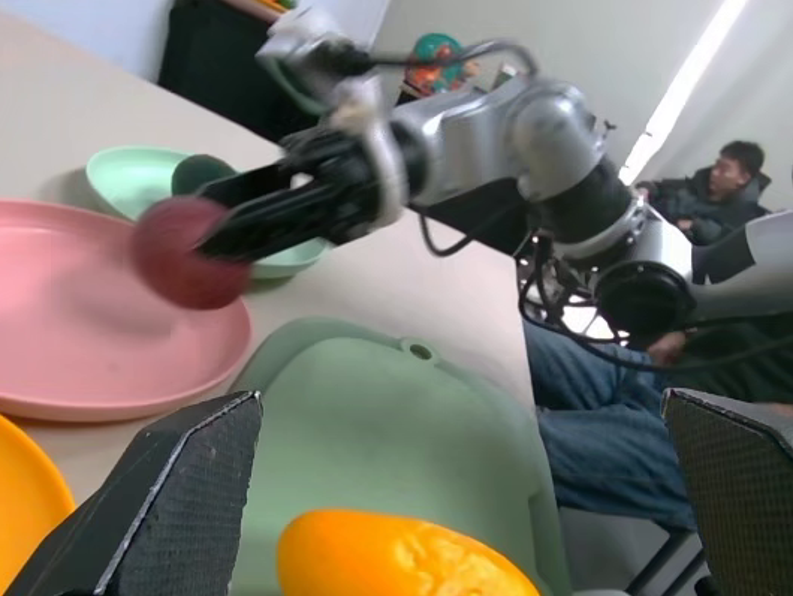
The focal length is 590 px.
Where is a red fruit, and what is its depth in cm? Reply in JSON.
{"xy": [192, 280], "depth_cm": 30.6}
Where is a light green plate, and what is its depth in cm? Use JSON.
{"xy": [374, 424], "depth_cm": 35.0}
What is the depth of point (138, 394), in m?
0.29
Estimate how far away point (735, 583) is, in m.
0.08
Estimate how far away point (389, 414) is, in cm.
36.6
